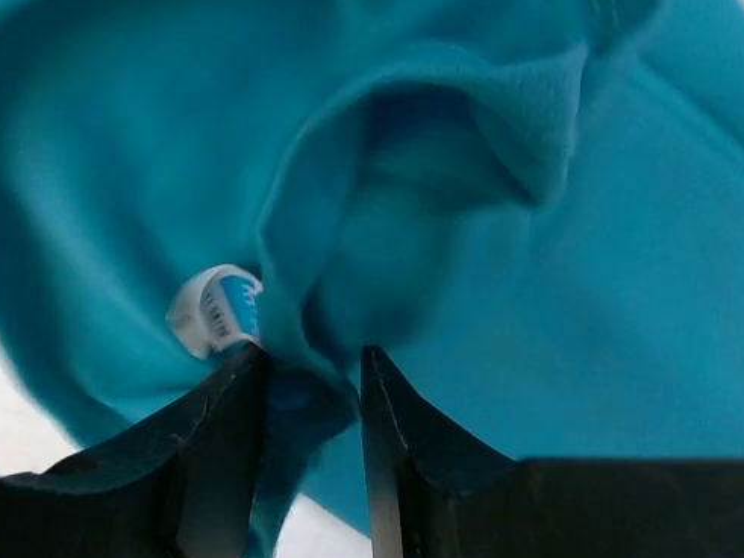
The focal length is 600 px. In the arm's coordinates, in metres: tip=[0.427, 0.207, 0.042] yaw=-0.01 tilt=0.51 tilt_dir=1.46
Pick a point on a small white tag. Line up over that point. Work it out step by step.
Small white tag: pixel (215, 310)
Spot straight below the gripper: (311, 358)
Error right in the picture ≈ -0.024 m
Error up in the picture ≈ 0.011 m
Picture right, in the arm's axes = (cos(yaw), sin(yaw)) = (cos(-0.01), sin(-0.01)) = (1.000, -0.010)
Picture up, in the arm's axes = (-sin(yaw), cos(yaw)) = (0.010, 1.000)
Move = error right * picture right + error up * picture up = -0.024 * (1.000, -0.010) + 0.011 * (0.010, 1.000) = (-0.024, 0.011) m
New position = tip + move = (0.427, 0.207) + (-0.024, 0.011) = (0.403, 0.218) m
Length of the move = sqrt((-0.024)^2 + 0.011^2) = 0.026 m
Lined up before moving (within 0.02 m)? 0.026 >= 0.02, so no
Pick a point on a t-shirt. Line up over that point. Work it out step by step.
T-shirt: pixel (594, 226)
Spot straight below the gripper: (311, 358)
Error right in the picture ≈ 0.076 m
Error up in the picture ≈ 0.029 m
Picture right, in the arm's axes = (cos(yaw), sin(yaw)) = (cos(-0.01), sin(-0.01)) = (1.000, -0.010)
Picture up, in the arm's axes = (-sin(yaw), cos(yaw)) = (0.010, 1.000)
Move = error right * picture right + error up * picture up = 0.076 * (1.000, -0.010) + 0.029 * (0.010, 1.000) = (0.076, 0.028) m
New position = tip + move = (0.427, 0.207) + (0.076, 0.028) = (0.503, 0.235) m
Length of the move = sqrt(0.076^2 + 0.028^2) = 0.081 m
Lined up before moving (within 0.02 m)? 0.081 >= 0.02, so no
